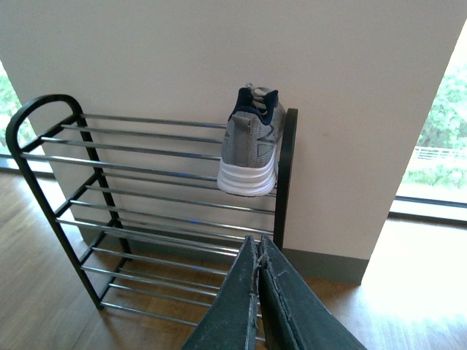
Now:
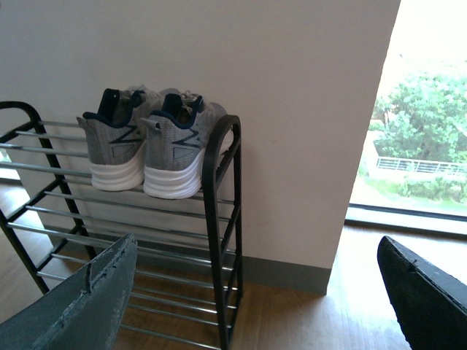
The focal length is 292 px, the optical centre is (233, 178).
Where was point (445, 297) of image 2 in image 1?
on the gripper
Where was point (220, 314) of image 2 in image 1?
hidden
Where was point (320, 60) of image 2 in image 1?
[314, 52]
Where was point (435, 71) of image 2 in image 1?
hidden
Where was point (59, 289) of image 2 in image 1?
on the gripper
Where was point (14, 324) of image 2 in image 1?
on the gripper
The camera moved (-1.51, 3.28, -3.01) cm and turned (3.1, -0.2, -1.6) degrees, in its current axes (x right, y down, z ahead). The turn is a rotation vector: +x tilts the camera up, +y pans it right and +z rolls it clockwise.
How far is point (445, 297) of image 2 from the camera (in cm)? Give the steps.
Match in image 1: it moves with the camera, so can't triangulate
Depth by eye ~ 7.1 cm
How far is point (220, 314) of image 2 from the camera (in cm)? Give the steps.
Match in image 1: hidden, so can't triangulate
Depth by eye ~ 57.1 cm
